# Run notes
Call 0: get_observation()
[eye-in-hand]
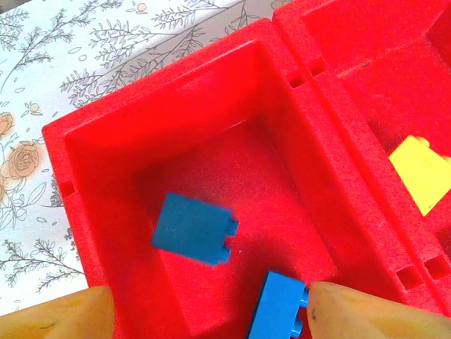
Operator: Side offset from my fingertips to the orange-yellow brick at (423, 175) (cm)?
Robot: 10.9 to the right
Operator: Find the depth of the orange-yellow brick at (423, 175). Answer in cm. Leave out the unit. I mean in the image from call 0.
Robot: 15.4
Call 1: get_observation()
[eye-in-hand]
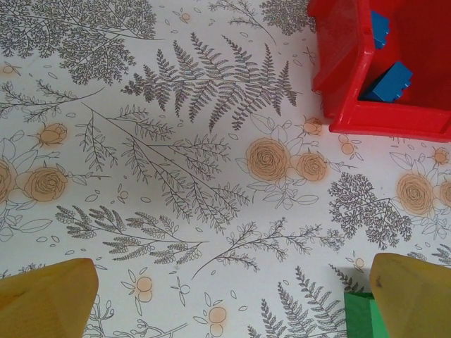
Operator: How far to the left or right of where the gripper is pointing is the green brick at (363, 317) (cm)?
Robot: 9.7 to the right
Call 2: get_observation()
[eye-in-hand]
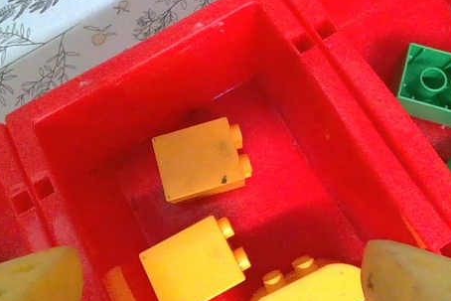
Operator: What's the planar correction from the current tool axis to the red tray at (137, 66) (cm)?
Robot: 3.2 to the left, 2.5 up
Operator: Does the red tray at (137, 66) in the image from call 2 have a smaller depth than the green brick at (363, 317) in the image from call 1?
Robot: Yes.
